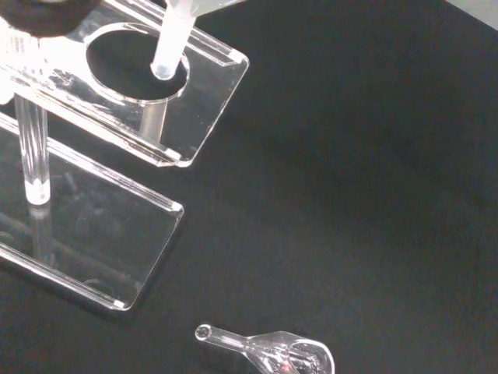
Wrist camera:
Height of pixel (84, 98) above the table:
18.1 cm
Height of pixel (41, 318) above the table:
0.0 cm
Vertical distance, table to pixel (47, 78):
18.0 cm
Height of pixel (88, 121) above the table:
17.7 cm
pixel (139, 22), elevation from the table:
18.0 cm
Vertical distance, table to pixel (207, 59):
18.3 cm
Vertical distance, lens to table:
34.7 cm
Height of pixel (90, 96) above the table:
18.2 cm
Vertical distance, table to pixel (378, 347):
0.0 cm
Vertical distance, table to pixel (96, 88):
18.3 cm
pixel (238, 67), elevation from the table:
18.4 cm
